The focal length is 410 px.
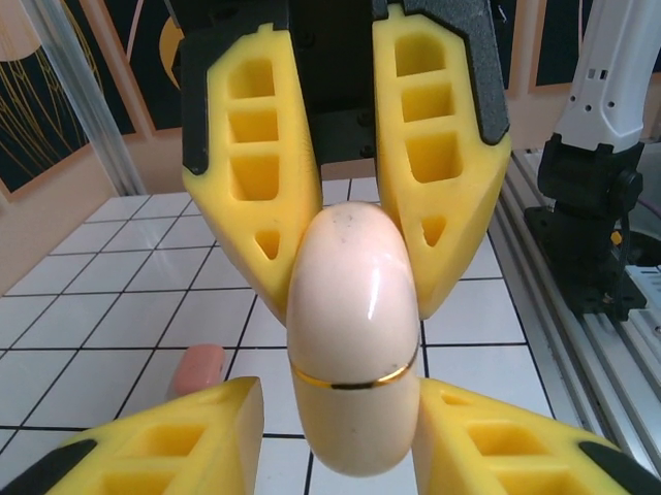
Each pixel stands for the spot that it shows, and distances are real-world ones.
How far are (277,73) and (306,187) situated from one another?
0.026 metres

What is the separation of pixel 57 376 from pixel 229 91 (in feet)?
1.607

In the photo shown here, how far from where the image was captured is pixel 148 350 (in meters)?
0.465

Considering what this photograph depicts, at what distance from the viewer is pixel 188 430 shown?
7.0cm

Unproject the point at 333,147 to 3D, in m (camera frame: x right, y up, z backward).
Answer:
(0.002, 0.037, -0.148)

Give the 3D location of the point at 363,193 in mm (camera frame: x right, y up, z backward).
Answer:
(59, 96, -696)

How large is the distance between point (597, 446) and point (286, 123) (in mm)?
80

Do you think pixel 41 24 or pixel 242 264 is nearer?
pixel 242 264

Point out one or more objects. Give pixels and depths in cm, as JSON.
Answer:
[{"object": "closed charging case", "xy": [353, 340], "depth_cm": 6.5}]

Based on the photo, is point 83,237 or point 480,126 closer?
point 480,126

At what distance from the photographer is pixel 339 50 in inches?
4.69

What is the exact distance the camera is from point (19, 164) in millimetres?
638

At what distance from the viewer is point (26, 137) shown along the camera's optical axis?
65.5 centimetres

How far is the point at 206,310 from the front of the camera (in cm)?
50.6

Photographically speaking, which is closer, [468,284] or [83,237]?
[468,284]

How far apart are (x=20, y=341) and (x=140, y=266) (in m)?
0.172

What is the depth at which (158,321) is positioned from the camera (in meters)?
0.504

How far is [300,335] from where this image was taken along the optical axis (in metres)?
0.069
